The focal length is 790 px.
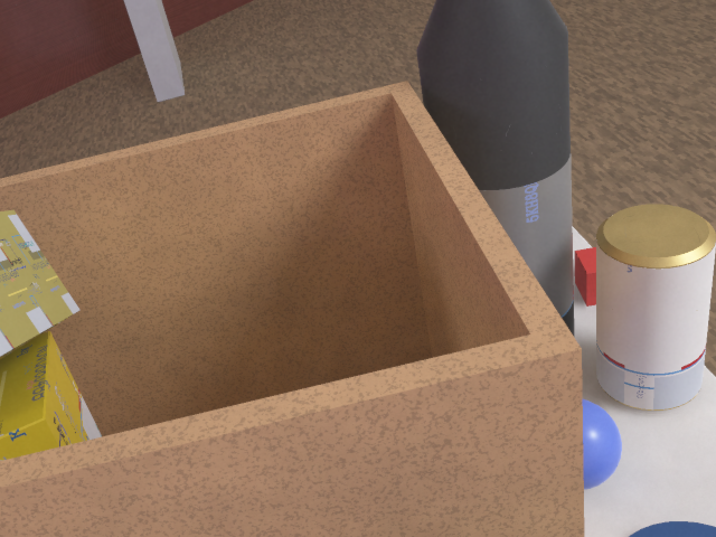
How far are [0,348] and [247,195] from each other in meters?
0.20

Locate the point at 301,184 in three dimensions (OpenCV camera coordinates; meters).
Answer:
(-0.035, -0.053, 0.492)

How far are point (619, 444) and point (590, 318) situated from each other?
6.35 inches

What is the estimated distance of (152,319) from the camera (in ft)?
1.73

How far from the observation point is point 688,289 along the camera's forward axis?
468mm

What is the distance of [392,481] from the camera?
0.29 m

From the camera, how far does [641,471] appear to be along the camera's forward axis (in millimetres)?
490

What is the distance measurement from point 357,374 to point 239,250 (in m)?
0.14

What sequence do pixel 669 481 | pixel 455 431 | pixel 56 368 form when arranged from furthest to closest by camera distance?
pixel 669 481 → pixel 56 368 → pixel 455 431

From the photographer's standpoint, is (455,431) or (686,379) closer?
(455,431)

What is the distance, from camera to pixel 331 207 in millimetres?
504

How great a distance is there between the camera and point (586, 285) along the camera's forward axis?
61.1 cm

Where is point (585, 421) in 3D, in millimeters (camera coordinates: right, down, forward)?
(130, 87, 460)

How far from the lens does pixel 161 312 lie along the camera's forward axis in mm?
525

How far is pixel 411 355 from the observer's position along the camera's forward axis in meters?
0.58

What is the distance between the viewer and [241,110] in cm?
286.6

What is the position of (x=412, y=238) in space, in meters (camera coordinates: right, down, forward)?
(0.036, -0.020, 0.528)

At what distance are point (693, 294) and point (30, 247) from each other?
14.80 inches

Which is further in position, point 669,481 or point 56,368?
point 669,481

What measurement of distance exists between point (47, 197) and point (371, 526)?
291 mm

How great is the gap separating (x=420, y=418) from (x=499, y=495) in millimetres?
54

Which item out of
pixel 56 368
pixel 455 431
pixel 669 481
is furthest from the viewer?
pixel 669 481
